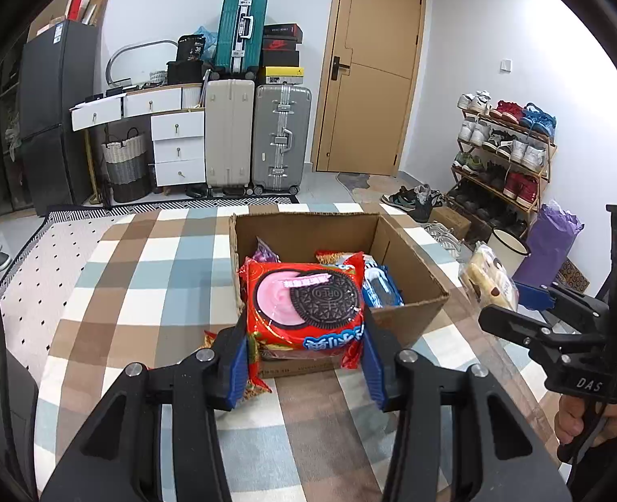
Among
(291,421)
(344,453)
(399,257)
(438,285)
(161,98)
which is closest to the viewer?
(344,453)

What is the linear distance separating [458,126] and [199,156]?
7.529ft

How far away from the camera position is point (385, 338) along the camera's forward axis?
8.6 cm

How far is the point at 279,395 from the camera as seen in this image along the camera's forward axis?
0.230m

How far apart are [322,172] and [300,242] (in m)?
2.350

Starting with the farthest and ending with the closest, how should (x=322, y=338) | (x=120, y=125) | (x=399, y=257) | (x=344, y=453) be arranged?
(x=120, y=125), (x=399, y=257), (x=344, y=453), (x=322, y=338)

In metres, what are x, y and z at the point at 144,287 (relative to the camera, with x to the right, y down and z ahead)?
(-0.254, 0.058, 0.322)

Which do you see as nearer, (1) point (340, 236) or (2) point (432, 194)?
(1) point (340, 236)

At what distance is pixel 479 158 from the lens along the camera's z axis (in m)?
1.457

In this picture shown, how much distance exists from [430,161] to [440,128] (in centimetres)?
39.4

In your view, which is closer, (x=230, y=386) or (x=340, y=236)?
(x=230, y=386)

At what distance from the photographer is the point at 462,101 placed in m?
1.394

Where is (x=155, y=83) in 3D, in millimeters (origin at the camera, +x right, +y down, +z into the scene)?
(-1089, -1178, 1204)

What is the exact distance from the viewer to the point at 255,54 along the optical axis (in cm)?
125.3

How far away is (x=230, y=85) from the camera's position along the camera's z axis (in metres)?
1.275

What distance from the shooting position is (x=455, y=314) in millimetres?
333

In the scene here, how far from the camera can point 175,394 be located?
5.4 centimetres

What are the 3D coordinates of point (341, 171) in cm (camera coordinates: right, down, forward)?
(37.3, -88.8, 266.4)

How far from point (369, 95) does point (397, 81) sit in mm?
421

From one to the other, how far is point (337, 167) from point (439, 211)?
4.449ft

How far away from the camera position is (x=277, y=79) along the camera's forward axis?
145.0 cm

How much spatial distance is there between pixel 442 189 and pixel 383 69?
143.6 centimetres
